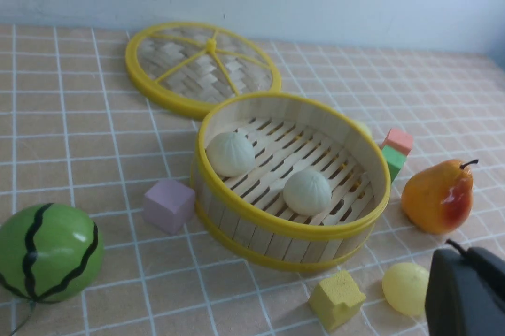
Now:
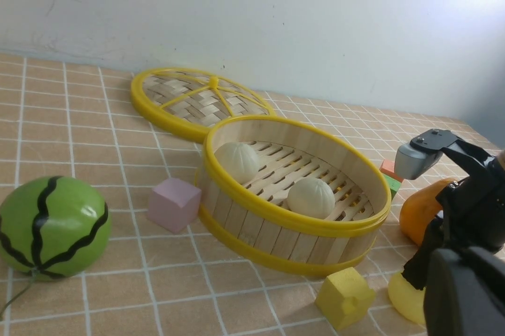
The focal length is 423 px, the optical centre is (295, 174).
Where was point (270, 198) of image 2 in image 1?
[267, 190]
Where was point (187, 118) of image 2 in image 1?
[184, 93]
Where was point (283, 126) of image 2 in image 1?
[283, 101]
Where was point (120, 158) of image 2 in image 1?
[116, 149]
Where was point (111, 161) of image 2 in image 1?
[107, 152]
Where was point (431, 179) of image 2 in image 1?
[442, 140]
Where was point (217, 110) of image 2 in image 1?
[215, 79]
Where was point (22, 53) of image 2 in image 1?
[12, 21]
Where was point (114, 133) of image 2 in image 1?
[110, 117]
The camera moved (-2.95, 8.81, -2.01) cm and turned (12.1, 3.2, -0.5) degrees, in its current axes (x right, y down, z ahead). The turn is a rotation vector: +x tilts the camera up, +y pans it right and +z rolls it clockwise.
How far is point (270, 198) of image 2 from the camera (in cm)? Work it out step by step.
Match in image 1: (267, 190)
Lens distortion: small
With the camera's turn undone = (267, 190) rotated by (-12.1, -3.2, 0.5) degrees = (241, 282)
Parallax in y = 282 - 198 = 84 px
Pixels from centre = 282 - 174 = 108 px
Depth = (focal length * move down - pixels from centre * move ahead) / parallax = (423 * 8.81 - 108 * (-2.01)) / 84 = (3726.63 - (-217.08)) / 84 = 3943.71 / 84 = 46.9 cm
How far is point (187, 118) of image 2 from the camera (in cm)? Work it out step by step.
Match in image 1: (184, 93)
Lens distortion: small
With the camera's turn undone = (184, 93) rotated by (-12.1, -3.2, 0.5) degrees = (161, 182)
Parallax in y = 182 - 118 = 64 px
Pixels from centre = 182 - 174 = 8 px
Depth = (focal length * move down - pixels from centre * move ahead) / parallax = (423 * 8.81 - 8 * (-2.01)) / 64 = (3726.63 - (-16.08)) / 64 = 3742.71 / 64 = 58.5 cm
